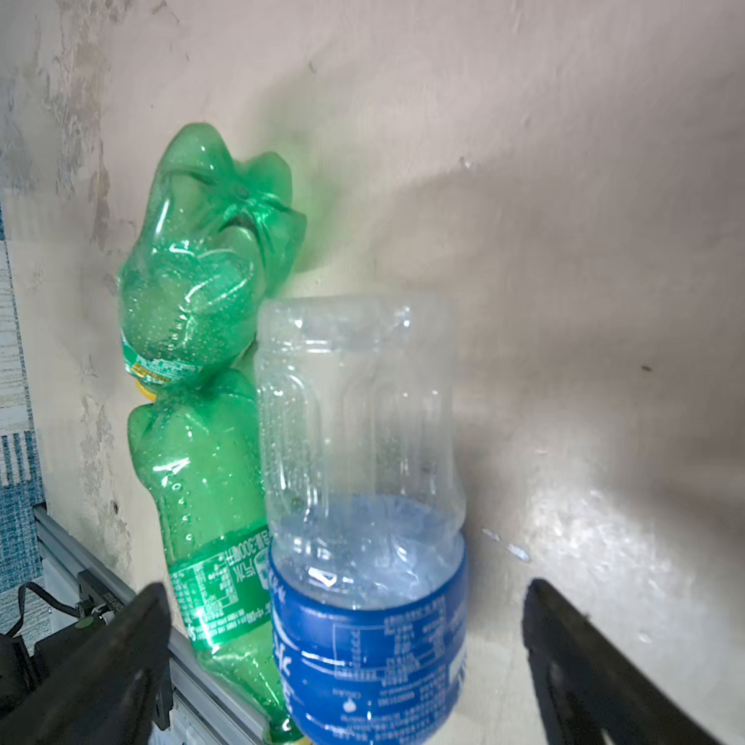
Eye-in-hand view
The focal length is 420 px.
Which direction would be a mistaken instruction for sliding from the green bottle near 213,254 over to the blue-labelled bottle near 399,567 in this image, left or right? left
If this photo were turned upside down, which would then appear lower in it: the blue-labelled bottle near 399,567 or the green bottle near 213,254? the green bottle
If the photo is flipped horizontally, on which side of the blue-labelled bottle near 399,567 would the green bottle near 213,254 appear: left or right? right
